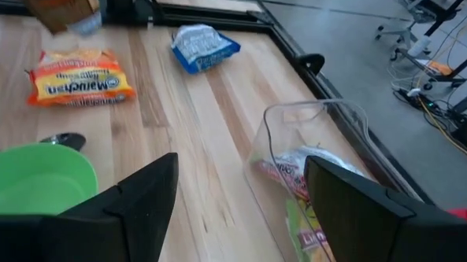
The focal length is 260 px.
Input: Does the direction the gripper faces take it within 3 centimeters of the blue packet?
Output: No
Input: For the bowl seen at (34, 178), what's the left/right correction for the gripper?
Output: Left 21.6 centimeters
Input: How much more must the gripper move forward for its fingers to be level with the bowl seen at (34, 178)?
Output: About 14.6 centimeters
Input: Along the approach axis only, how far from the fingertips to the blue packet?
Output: About 40.1 centimeters
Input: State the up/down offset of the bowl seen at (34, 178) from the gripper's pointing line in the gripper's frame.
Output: Down 10.2 centimeters
